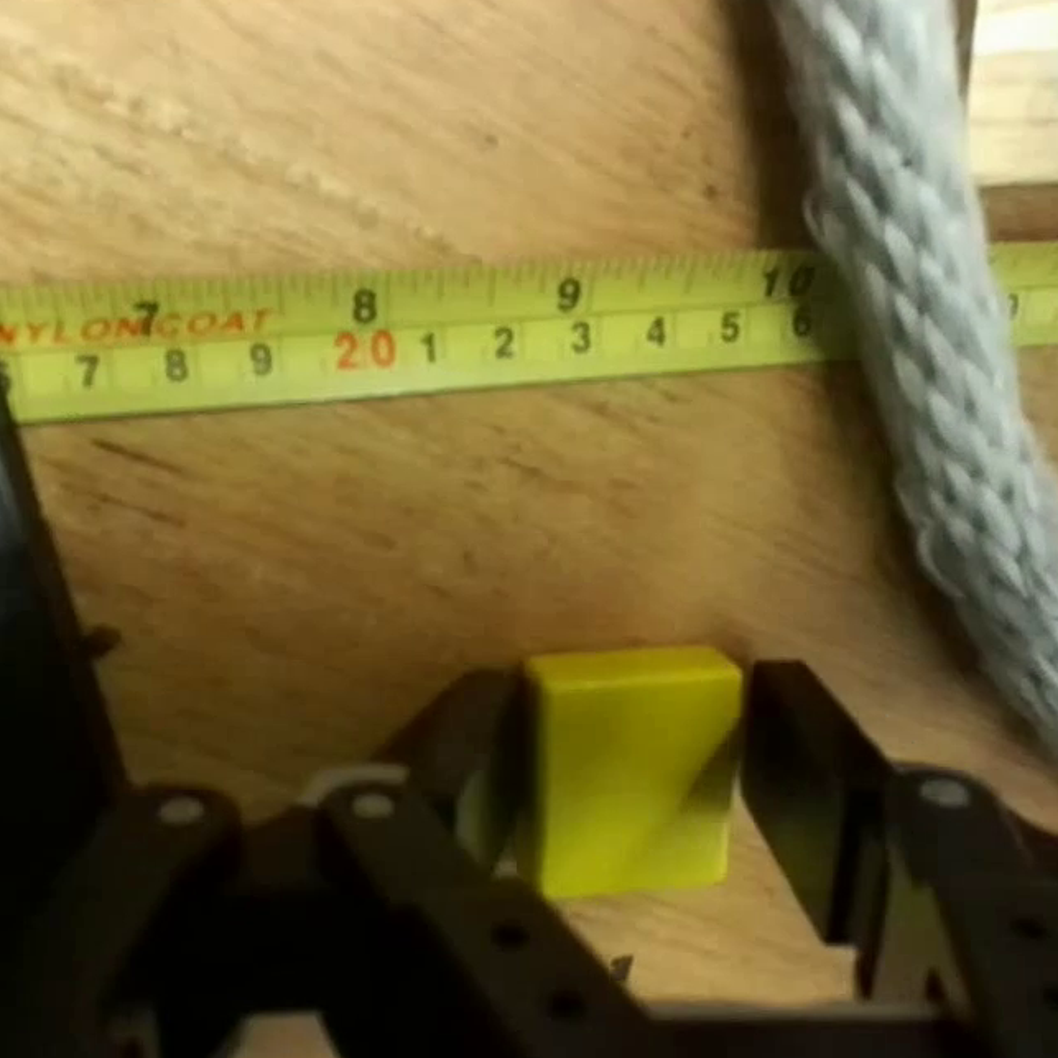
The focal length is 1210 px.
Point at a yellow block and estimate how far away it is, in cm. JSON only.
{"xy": [634, 706], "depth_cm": 15.2}
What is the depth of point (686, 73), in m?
0.140
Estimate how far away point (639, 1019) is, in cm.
8.6
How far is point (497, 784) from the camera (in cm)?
14.1
